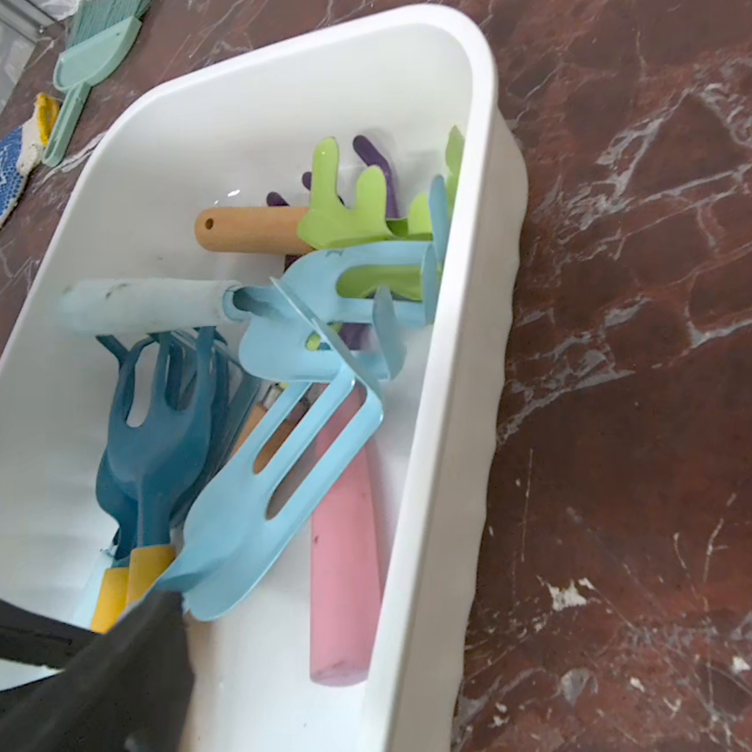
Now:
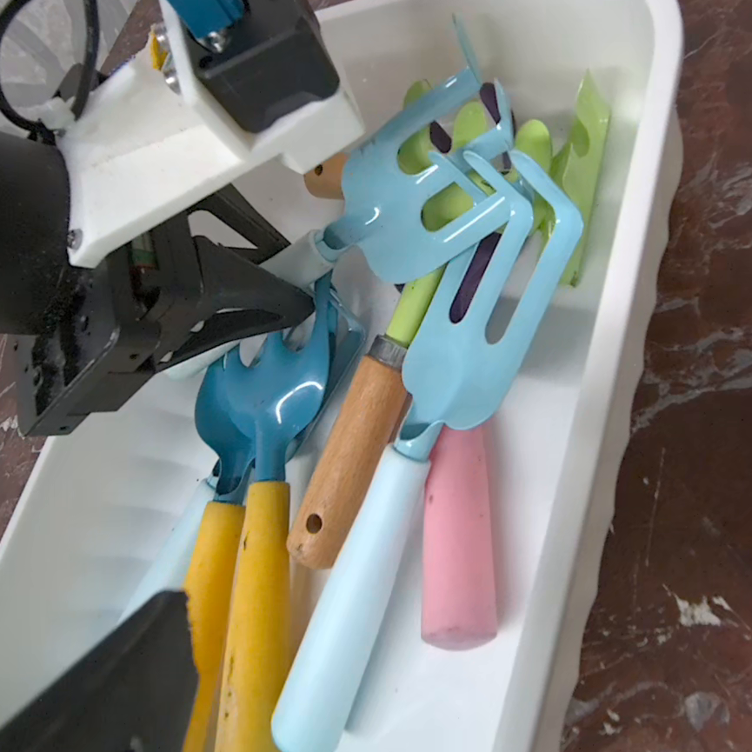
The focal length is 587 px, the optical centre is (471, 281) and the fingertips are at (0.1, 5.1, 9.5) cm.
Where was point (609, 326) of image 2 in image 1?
[440, 352]
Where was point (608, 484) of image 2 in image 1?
[477, 492]
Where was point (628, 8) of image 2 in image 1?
[456, 57]
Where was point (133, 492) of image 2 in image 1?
[36, 572]
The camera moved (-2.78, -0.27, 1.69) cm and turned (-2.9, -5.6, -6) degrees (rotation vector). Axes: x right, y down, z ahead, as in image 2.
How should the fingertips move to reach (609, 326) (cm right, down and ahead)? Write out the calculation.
In image 1: (440, 352)
Lens distortion: small
Corrected for the turn = (440, 352) rotated by (2.9, 5.6, 6) degrees = (492, 321)
Shift in x = 492 − 609 = -117 px
Pixels from centre = 492 − 471 = 21 px
Depth = (focal length × move right − pixels from centre × move ahead) / shift = (587 × (-2.78) − 21 × 1.69) / (-117) = (-1631.86 − 35.49) / (-117) = -1667.35 / (-117) = 14.3 cm
Right of the camera = (x − centre x) × depth / focal length = (609 − 471) × 14.3 / 587 = 3.4 cm
Down from the camera = (y − centre y) × depth / focal length = (326 − 281) × 14.3 / 587 = 1.1 cm
Offset = (right, down, depth) − fingertips = (3.4, 1.1, 14.3) − (0.1, 5.1, 9.5) = (3.3, -4.0, 4.8) cm
Between the fingers? no
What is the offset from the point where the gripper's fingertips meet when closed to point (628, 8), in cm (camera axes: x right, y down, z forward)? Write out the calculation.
In image 1: (456, 57)
Lens distortion: small
Corrected for the turn = (456, 57) rotated by (2.9, 5.6, 6) degrees = (539, 24)
Shift in x = 539 − 628 = -89 px
Pixels from centre = 539 − 471 = 68 px
Depth = (focal length × move right − pixels from centre × move ahead) / shift = (587 × (-2.78) − 68 × 1.69) / (-89) = (-1631.86 − 114.92) / (-89) = -1746.78 / (-89) = 19.6 cm
Right of the camera ≈ 5.3 cm
Down from the camera ≈ -8.5 cm
Offset = (right, down, depth) − fingertips = (5.3, -8.5, 19.6) − (0.1, 5.1, 9.5) = (5.2, -13.6, 10.1) cm
Between the fingers? no
